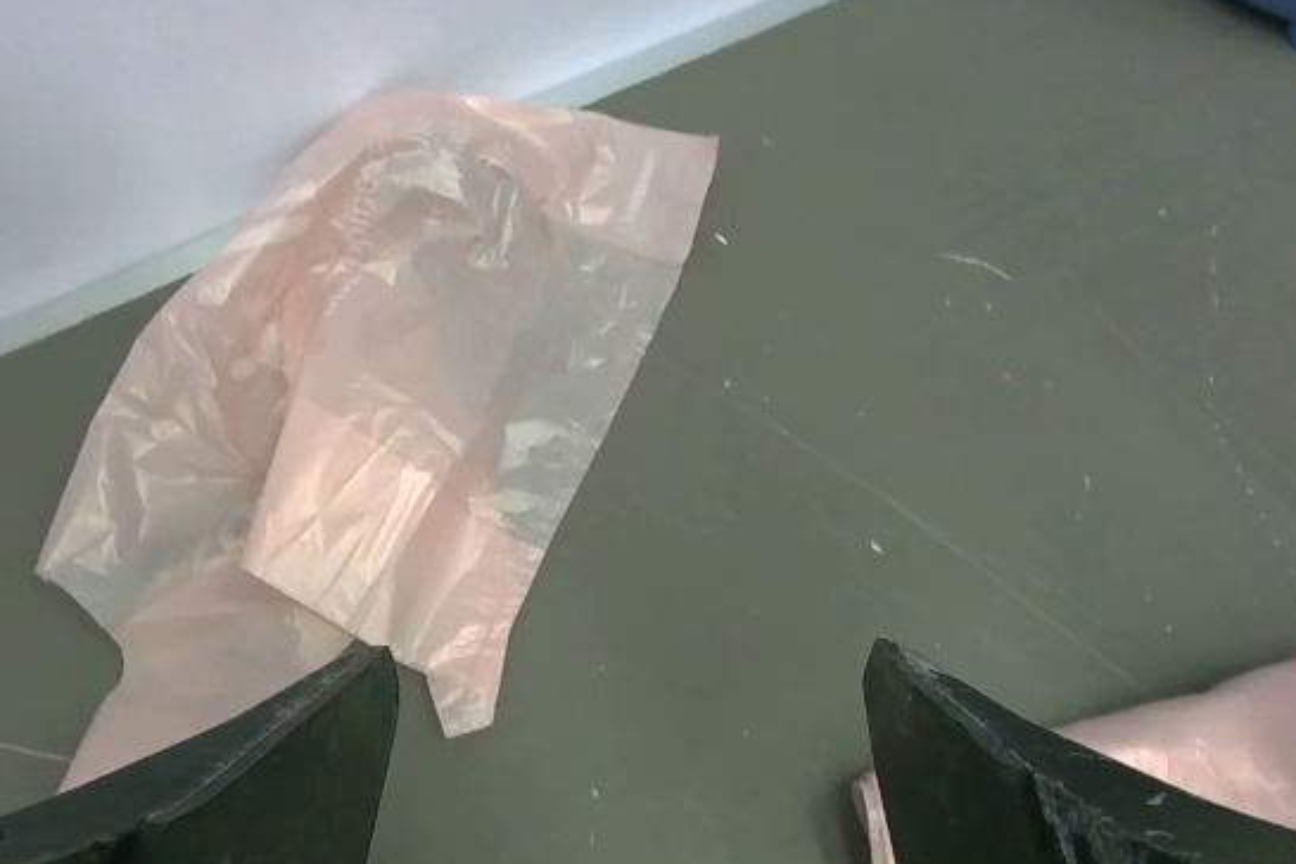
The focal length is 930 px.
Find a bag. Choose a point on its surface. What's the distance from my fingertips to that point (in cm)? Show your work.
Where the fingertips would meet: pixel (625, 669), depth ≈ 14.9 cm
Bag: pixel (395, 409), depth ≈ 40.4 cm
Ahead = object depth - fingertip depth = 40.4 - 14.9 = 25.5 cm
Right of the fingertips ≈ -9.9 cm
Down from the fingertips ≈ -8.0 cm
Distance = √(ahead² + right² + down²) = √(25.5² + (-9.9)² + (-8.0)²) = 28.5 cm
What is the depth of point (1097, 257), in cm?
49.8
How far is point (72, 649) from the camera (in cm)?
39.0
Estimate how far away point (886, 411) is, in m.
0.453
